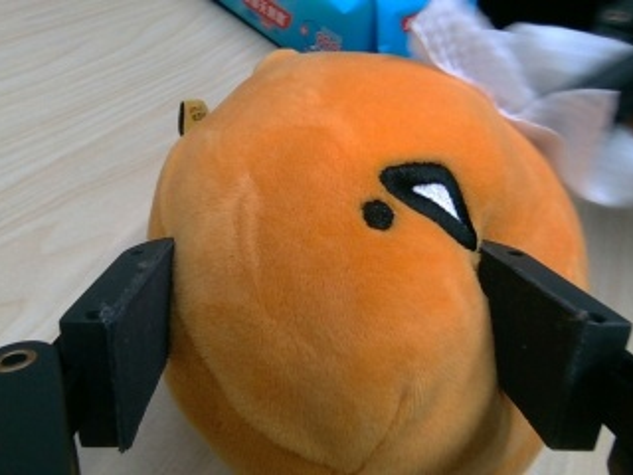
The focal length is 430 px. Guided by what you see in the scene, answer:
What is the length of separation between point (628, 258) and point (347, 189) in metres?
0.226

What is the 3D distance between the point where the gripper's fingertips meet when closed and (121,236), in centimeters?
10.1

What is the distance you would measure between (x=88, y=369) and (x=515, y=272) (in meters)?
0.072

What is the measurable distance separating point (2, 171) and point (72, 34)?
142 mm

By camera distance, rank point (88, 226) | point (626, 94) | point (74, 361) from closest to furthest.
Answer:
point (74, 361) < point (626, 94) < point (88, 226)

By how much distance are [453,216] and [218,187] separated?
46 mm

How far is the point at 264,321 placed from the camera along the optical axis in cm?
7.4

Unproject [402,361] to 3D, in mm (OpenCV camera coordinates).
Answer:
(14, 21, 73)

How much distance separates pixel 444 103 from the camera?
3.60 inches

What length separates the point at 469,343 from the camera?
7.8 cm

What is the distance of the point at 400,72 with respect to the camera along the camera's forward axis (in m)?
0.095

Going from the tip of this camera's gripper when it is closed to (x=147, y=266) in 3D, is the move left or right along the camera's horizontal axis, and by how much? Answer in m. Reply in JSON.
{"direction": "left", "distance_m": 0.031}

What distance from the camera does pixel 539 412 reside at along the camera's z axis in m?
0.074

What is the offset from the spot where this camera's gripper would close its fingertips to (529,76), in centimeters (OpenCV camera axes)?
(6.4, -5.6, 2.4)

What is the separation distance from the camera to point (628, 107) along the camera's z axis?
5.52 inches

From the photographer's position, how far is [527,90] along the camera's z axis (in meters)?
0.138

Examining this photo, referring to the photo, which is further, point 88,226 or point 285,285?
point 88,226

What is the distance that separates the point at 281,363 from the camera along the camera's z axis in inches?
2.89

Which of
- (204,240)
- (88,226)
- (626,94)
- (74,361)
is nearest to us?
(74,361)

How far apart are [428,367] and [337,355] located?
0.051 feet

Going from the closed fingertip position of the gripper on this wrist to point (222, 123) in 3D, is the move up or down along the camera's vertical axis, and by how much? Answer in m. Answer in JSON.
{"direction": "up", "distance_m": 0.031}

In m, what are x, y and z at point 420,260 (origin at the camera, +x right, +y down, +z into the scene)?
(0.018, 0.004, 0.078)

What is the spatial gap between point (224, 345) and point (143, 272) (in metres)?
0.019

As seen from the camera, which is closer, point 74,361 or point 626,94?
point 74,361

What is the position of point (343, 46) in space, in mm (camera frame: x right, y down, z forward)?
(16, -121, 272)

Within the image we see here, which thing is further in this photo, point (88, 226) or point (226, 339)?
point (88, 226)

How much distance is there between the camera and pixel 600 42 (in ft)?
0.443
